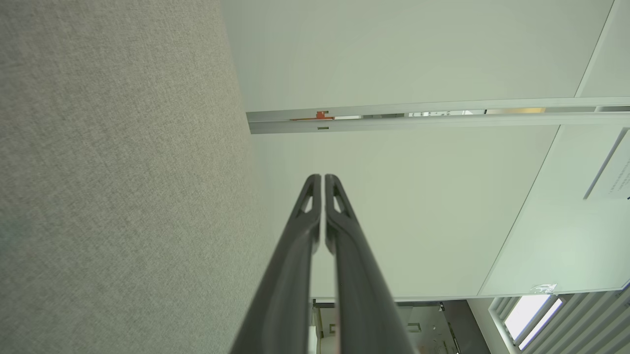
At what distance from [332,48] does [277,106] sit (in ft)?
0.748

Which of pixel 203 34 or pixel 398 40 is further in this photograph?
pixel 398 40

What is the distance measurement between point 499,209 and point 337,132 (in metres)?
0.698

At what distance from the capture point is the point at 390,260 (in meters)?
1.082

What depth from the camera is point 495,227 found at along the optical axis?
0.943 meters

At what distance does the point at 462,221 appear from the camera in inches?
36.91

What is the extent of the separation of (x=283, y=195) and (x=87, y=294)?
0.775m

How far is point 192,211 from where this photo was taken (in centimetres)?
23.7

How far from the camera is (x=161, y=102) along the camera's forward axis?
7.89 inches

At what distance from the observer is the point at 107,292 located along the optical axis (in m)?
0.149

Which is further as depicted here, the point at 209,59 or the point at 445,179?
the point at 445,179

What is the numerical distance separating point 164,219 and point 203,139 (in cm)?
9.6

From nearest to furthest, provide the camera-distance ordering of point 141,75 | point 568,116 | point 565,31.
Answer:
point 141,75 → point 565,31 → point 568,116

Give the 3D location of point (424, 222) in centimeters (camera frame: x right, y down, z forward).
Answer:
(43.3, 21.7, 94.7)

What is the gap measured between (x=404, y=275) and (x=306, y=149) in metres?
0.801

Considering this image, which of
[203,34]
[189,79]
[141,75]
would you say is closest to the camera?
[141,75]

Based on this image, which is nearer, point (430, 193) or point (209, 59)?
point (209, 59)

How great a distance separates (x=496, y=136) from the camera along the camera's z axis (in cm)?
74.3

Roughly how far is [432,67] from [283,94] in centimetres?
42.2

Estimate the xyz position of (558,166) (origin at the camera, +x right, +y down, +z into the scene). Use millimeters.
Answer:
(842, -5, 796)

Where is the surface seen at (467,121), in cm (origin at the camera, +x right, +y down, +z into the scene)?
(46.4, -14.3, 72.3)

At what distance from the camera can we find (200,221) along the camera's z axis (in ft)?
0.820

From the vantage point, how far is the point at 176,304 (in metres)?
0.212
